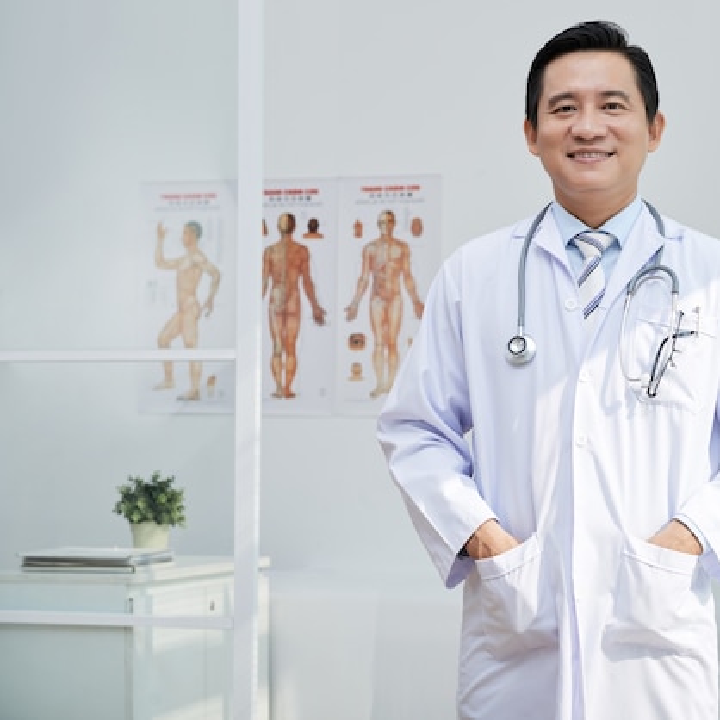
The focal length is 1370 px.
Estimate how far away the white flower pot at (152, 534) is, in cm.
352.1
